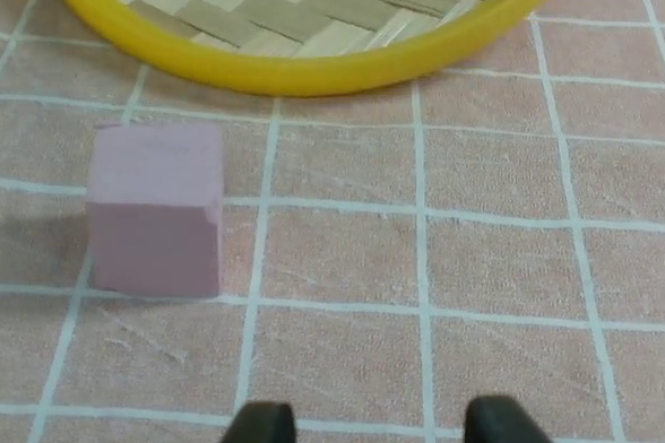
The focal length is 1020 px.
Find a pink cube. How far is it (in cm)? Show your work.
Pixel: (157, 167)
Edge pixels: (154, 126), (154, 296)
Span in pixels = 296 - 126 = 170 px
True span: about 4.7 cm
Depth = focal length * true span / span in pixels = 1020 * 4.7 / 170 = 28.2 cm
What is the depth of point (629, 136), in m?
0.348
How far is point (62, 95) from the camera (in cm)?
34.4
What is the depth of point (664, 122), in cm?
35.4
